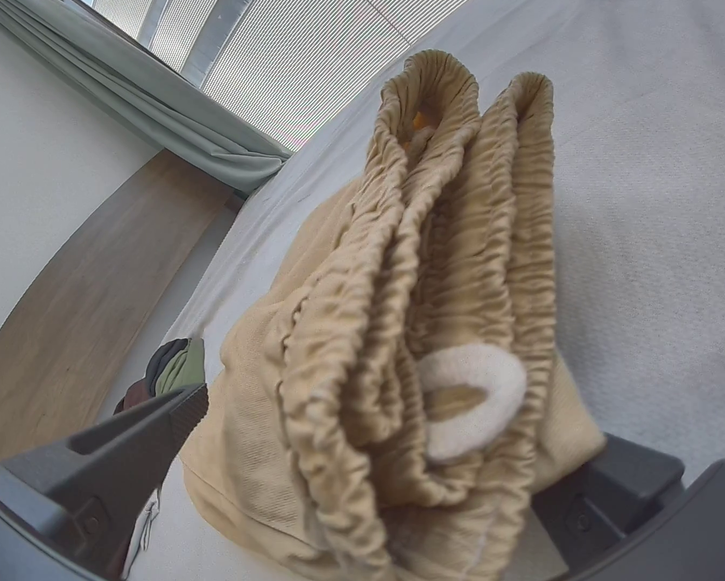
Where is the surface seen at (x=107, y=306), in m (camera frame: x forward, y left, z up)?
(0.686, 0.805, -0.083)

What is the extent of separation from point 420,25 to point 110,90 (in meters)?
1.266

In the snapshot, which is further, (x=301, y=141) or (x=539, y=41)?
(x=301, y=141)

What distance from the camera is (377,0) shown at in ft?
1.990

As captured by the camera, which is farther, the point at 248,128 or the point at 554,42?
the point at 248,128

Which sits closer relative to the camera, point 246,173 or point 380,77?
point 380,77

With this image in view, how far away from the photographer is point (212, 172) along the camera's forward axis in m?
0.979

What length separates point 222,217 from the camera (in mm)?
1099

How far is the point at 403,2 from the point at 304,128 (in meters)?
0.588

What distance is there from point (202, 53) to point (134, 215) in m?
0.688

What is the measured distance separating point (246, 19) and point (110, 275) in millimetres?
1014

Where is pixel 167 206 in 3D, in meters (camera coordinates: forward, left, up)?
(0.925, 0.780, 0.316)

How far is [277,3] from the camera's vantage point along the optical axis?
60.2cm

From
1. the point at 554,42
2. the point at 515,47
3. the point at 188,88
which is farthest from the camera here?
the point at 188,88

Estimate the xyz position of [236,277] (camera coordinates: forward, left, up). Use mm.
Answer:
(483, 231, 20)

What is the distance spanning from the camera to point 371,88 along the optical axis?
64.2cm

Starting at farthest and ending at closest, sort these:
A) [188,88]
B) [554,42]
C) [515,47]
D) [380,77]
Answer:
1. [188,88]
2. [380,77]
3. [515,47]
4. [554,42]

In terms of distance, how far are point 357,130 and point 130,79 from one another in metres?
1.074

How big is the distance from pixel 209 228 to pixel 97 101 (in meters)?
0.858

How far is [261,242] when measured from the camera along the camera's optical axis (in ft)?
1.585

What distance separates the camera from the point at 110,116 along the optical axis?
81.1 centimetres

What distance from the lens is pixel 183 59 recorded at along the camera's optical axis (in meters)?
0.732

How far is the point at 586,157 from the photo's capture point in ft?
0.339
